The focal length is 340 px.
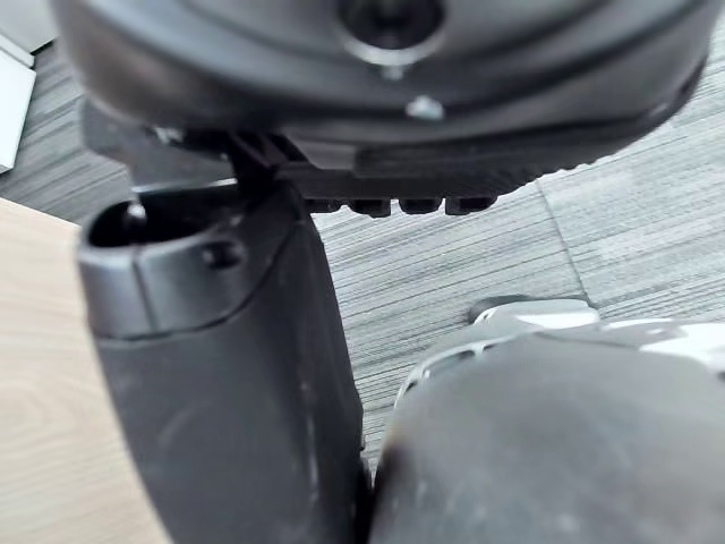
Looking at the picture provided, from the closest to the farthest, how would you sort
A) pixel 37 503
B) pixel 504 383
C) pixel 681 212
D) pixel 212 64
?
1. pixel 212 64
2. pixel 504 383
3. pixel 37 503
4. pixel 681 212

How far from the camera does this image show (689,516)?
0.04 meters

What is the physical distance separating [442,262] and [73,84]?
4.270 ft

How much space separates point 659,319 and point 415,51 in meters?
0.61

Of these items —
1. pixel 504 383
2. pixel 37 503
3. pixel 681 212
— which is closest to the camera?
pixel 504 383

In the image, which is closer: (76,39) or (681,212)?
(76,39)

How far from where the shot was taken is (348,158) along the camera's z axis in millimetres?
65

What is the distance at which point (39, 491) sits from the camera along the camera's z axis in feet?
0.89

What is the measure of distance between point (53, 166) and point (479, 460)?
1392 mm

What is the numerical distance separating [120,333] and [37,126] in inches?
60.53

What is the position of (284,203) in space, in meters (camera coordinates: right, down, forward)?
(-0.016, -0.014, 0.064)

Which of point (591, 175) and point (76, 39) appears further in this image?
point (591, 175)

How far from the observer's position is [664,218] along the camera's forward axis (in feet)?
1.73

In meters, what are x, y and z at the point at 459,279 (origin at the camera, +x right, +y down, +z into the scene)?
(0.159, 0.004, 0.604)

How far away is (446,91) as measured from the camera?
2.00 inches

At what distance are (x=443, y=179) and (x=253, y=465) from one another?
0.07m

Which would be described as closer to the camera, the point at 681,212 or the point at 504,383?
the point at 504,383

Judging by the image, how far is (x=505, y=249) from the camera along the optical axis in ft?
1.93

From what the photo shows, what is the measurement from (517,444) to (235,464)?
0.171 ft

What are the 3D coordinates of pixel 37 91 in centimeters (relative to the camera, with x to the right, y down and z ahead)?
(-110.8, -62.2, 111.9)

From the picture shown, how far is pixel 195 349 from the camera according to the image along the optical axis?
0.05 meters

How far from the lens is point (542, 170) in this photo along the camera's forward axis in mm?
72

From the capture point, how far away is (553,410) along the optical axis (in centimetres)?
7.1
